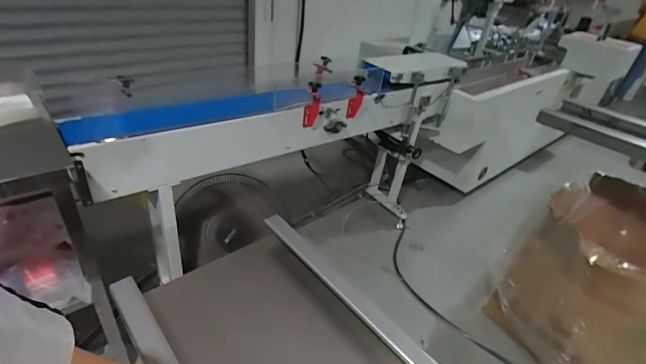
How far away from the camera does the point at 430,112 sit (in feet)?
6.53

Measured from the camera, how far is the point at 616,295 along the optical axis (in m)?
1.14

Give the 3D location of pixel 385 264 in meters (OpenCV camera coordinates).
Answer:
(0.332, 0.442, 1.945)

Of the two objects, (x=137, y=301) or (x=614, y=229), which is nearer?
(x=137, y=301)

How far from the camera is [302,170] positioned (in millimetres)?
2329

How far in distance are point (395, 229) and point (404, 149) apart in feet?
1.72

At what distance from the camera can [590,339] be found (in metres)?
1.23

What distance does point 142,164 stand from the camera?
3.449 feet

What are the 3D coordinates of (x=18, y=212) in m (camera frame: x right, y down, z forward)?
(-0.946, 0.096, 1.129)

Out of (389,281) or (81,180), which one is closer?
(81,180)

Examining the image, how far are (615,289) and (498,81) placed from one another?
1.64 metres

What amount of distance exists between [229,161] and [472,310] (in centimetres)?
132.2

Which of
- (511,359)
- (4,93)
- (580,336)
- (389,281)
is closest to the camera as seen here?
(4,93)

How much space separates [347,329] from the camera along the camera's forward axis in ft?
2.00

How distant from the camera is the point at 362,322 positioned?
0.57 metres

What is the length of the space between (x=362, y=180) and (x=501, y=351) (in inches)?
49.78

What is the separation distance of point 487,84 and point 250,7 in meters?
1.57

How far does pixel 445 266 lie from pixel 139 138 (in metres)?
1.80

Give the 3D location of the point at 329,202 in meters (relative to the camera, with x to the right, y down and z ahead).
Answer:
(0.043, 0.136, 2.392)

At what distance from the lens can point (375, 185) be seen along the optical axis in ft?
7.50

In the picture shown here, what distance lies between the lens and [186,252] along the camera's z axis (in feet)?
5.13

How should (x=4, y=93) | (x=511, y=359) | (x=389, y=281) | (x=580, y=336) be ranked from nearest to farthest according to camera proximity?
(x=4, y=93) → (x=580, y=336) → (x=511, y=359) → (x=389, y=281)

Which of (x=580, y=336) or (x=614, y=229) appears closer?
(x=580, y=336)
